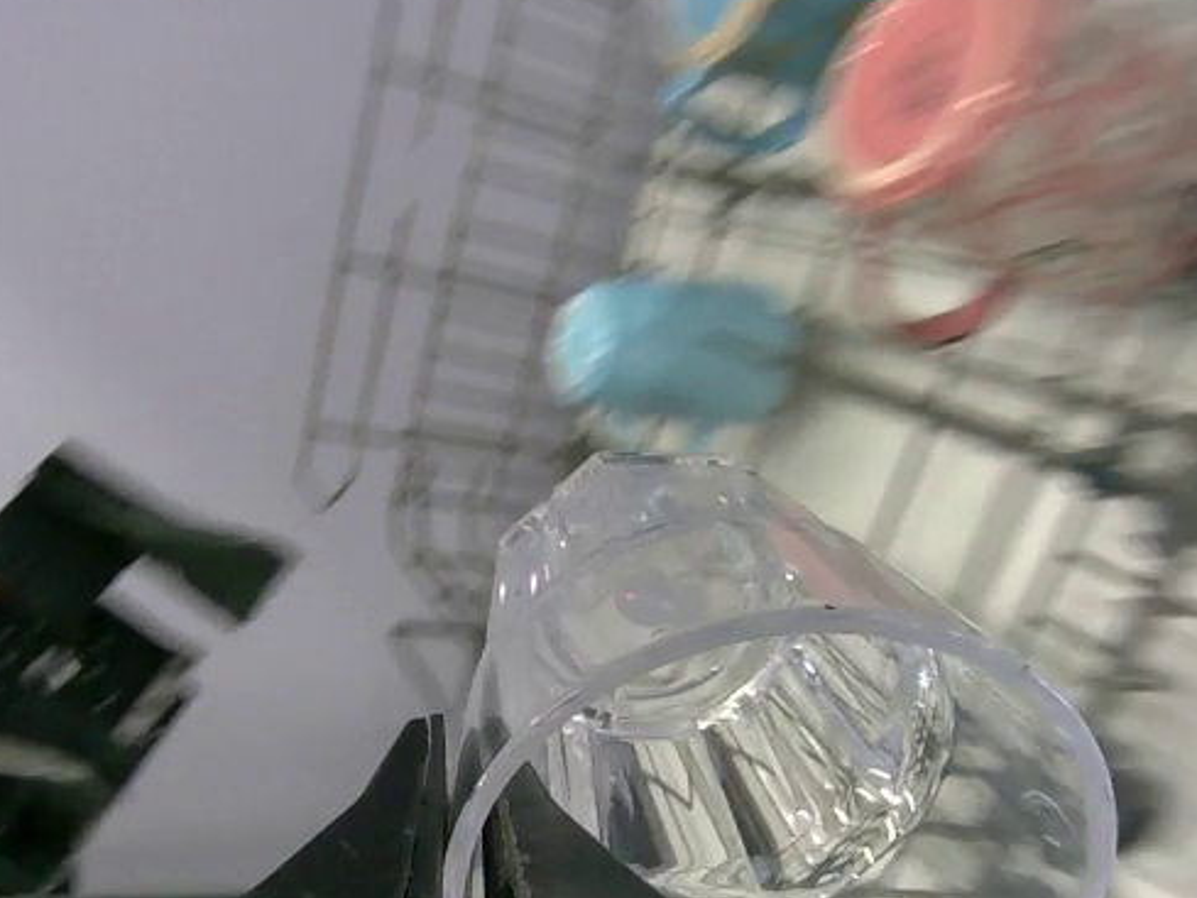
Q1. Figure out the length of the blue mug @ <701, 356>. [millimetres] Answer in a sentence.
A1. The overall length of the blue mug @ <701, 356> works out to 132 mm.

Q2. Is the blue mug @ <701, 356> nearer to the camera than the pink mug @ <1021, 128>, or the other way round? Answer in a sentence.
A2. The nearer to the camera, of the pink mug @ <1021, 128> and the blue mug @ <701, 356>, is the pink mug.

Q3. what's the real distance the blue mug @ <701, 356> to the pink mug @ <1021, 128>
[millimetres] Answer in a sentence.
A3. The distance from the blue mug @ <701, 356> to the pink mug @ <1021, 128> is 217 mm.

